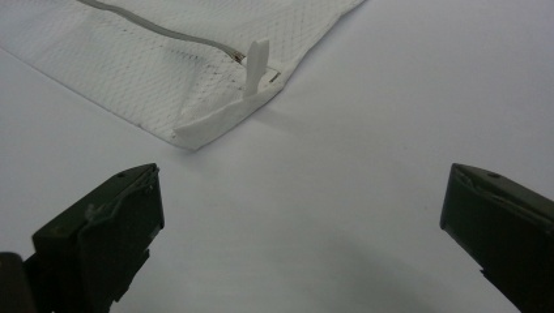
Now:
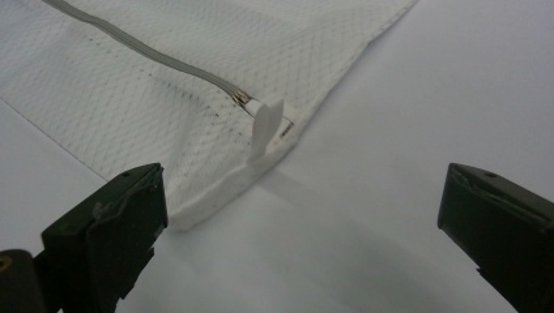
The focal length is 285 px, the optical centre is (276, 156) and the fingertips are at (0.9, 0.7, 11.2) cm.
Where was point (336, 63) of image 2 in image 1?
[315, 29]
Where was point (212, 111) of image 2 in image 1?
[214, 64]
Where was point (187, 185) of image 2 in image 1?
[196, 109]
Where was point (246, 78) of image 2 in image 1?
[241, 42]
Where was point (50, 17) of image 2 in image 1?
[73, 7]
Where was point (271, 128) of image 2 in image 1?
[260, 65]
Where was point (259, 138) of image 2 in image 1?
[251, 76]
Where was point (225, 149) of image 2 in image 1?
[225, 88]
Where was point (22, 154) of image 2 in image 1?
[58, 106]
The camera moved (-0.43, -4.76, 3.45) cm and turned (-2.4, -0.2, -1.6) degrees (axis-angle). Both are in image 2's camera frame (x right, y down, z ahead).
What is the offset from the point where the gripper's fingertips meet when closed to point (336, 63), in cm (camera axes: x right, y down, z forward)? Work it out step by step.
Match in image 1: (315, 29)
Lens distortion: small
Without the rotation = (315, 29) rotated by (2.4, 0.2, 1.6) degrees = (321, 16)
Shift in y = 16 - 63 = -47 px
Pixels from centre = 16 - 156 = -140 px
Depth = (focal length * move down - pixels from centre * move ahead) / shift = (285 * (-4.76) - (-140) * 3.45) / (-47) = (-1356.6 - (-483)) / (-47) = -873.6 / (-47) = 18.6 cm
Right of the camera = (x - centre x) * depth / focal length = (336 - 276) * 18.6 / 285 = 3.9 cm
Down from the camera = (y - centre y) * depth / focal length = (63 - 156) * 18.6 / 285 = -6.1 cm
Offset = (right, down, depth) - fingertips = (3.9, -6.1, 18.6) - (0.9, 0.7, 11.2) = (3.0, -6.8, 7.4) cm
If I closed now, would that point be between the fingertips? no
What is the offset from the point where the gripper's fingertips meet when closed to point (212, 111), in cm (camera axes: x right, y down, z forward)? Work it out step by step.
Match in image 1: (214, 64)
Lens distortion: small
Without the rotation = (214, 64) rotated by (2.4, 0.2, 1.6) degrees = (217, 49)
Shift in y = 49 - 111 = -62 px
Pixels from centre = 49 - 156 = -107 px
Depth = (focal length * move down - pixels from centre * move ahead) / shift = (285 * (-4.76) - (-107) * 3.45) / (-62) = (-1356.6 - (-369.15)) / (-62) = -987.45 / (-62) = 15.9 cm
Right of the camera = (x - centre x) * depth / focal length = (212 - 276) * 15.9 / 285 = -3.6 cm
Down from the camera = (y - centre y) * depth / focal length = (111 - 156) * 15.9 / 285 = -2.5 cm
Offset = (right, down, depth) - fingertips = (-3.6, -2.5, 15.9) - (0.9, 0.7, 11.2) = (-4.5, -3.2, 4.7) cm
If I closed now, would that point be between the fingertips? no
